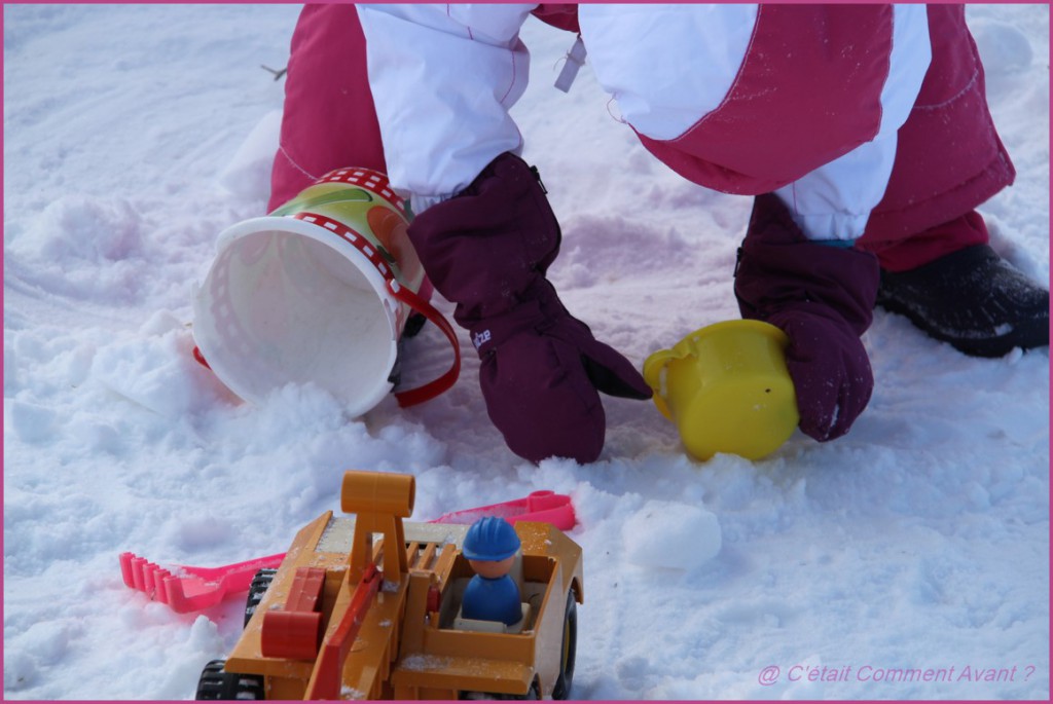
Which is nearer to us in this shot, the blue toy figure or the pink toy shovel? The blue toy figure.
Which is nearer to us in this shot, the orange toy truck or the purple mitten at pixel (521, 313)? The orange toy truck.
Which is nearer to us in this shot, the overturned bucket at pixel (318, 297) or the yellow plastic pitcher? The yellow plastic pitcher.
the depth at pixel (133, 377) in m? 1.42 meters.
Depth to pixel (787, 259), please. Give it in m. 1.44 meters.
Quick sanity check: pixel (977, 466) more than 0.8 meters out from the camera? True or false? True.
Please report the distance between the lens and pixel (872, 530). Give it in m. 1.29 meters.
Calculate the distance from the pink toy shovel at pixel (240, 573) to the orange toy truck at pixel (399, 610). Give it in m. 0.22 meters.
